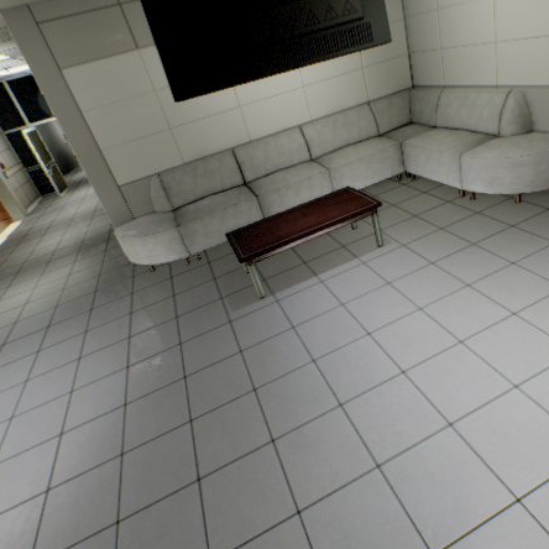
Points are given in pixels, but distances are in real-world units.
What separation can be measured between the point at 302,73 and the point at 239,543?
5473 mm

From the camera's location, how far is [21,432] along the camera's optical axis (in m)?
3.57

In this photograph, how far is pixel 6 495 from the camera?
304 centimetres

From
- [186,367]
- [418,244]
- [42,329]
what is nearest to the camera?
[186,367]

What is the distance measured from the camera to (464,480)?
2084 mm

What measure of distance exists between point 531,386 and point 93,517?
9.23 feet

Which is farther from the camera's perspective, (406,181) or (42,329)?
(406,181)

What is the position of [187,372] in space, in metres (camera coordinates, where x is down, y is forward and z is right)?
(0.82, 3.54, -0.72)

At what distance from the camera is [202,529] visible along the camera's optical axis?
7.74 feet

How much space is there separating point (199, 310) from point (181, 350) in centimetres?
59

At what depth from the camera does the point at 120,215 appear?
5675 mm

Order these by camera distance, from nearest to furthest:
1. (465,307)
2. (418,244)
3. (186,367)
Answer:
1. (465,307)
2. (186,367)
3. (418,244)

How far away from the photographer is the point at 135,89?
16.7 feet

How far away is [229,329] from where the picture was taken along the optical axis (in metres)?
3.88

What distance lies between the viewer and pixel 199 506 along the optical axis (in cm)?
248

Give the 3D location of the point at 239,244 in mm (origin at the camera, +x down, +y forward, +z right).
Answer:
(-335, 4171, -350)

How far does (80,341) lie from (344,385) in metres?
3.05

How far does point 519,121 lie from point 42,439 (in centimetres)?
560

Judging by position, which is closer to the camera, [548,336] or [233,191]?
[548,336]

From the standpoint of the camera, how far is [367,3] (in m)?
2.35

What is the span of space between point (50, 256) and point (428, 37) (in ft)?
23.7

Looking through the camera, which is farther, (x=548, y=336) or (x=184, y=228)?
(x=184, y=228)

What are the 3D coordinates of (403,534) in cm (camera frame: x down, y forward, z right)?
(126, 198, 64)
